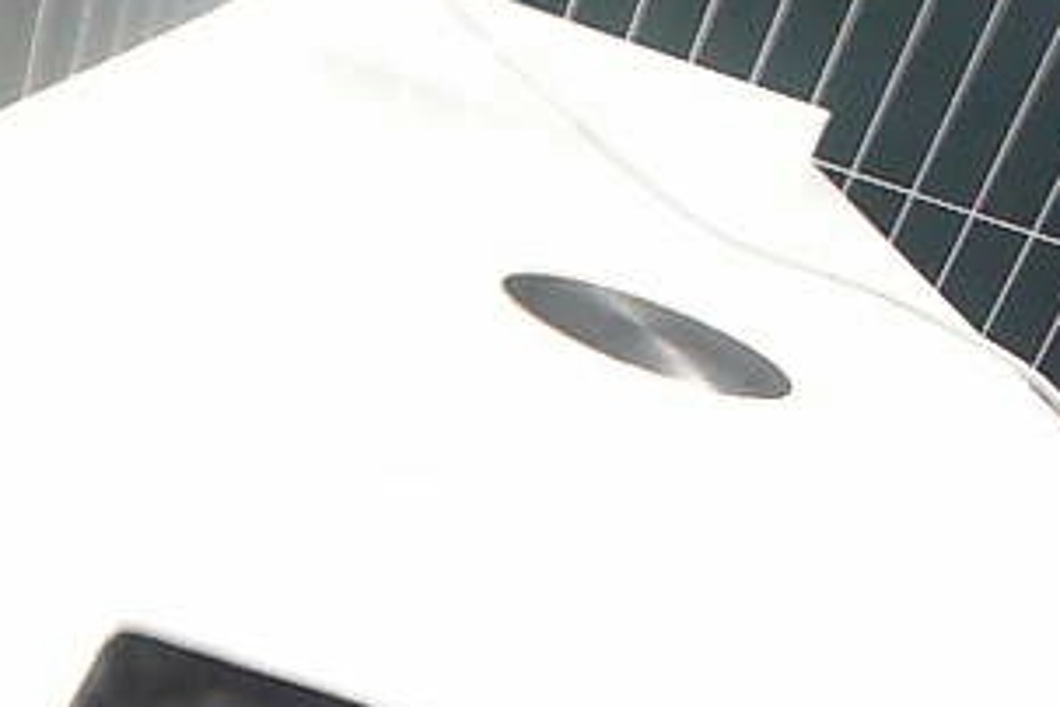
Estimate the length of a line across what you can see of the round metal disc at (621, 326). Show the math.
Real size ≈ 16.1 cm
Endpoints: (505, 288), (787, 382)
Size in the image = √((787 - 505)² + (382 - 288)²) = 297 px
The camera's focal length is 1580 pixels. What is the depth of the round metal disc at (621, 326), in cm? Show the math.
Distance = focal length × real size / size in the image = 1580 × 16.1 / 297 = 85.6 cm
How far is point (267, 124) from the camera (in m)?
1.04
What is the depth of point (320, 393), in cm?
61.8
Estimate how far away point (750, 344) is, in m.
0.92
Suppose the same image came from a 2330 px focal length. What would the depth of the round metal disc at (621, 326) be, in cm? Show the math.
Distance = focal length × real size / size in the image = 2330 × 16.1 / 297 = 126.3 cm
